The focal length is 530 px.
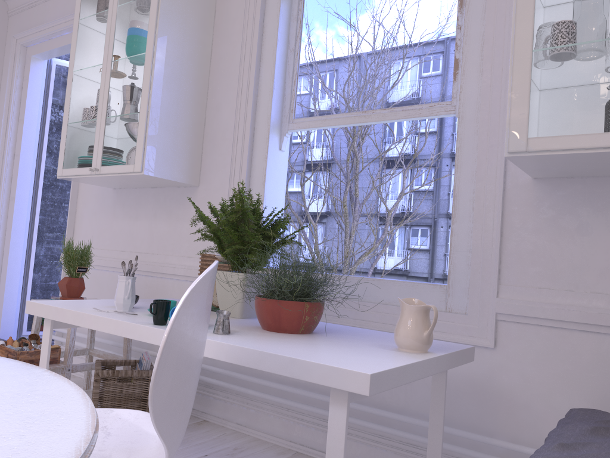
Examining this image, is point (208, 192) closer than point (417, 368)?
No

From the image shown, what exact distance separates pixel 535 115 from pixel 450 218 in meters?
4.08

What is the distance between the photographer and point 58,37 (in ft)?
13.8

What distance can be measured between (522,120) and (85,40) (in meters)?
2.60

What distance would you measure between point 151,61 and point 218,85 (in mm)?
409

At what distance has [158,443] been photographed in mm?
1165

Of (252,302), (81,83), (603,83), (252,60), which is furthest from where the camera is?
(81,83)

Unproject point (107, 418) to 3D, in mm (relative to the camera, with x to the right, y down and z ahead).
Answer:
(-474, 455, 1267)

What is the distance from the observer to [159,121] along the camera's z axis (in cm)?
279

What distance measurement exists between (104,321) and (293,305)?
2.09ft

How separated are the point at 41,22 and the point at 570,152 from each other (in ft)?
14.0

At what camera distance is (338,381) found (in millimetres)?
1220

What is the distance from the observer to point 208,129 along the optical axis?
9.94ft

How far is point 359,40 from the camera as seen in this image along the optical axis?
2.67 m

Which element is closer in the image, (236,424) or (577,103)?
(577,103)

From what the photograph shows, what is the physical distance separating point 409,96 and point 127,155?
4.85 feet

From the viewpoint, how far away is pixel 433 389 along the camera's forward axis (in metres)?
1.79

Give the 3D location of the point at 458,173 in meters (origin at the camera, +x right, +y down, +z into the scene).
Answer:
(0.64, -0.23, 2.19)

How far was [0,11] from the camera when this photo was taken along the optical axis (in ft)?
15.0

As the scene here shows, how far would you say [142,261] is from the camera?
3.23m

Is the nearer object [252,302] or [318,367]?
[318,367]

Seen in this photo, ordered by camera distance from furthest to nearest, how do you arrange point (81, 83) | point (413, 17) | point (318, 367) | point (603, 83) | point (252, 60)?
point (81, 83), point (252, 60), point (413, 17), point (603, 83), point (318, 367)

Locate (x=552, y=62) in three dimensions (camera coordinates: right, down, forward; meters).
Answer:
(0.75, -0.51, 1.61)
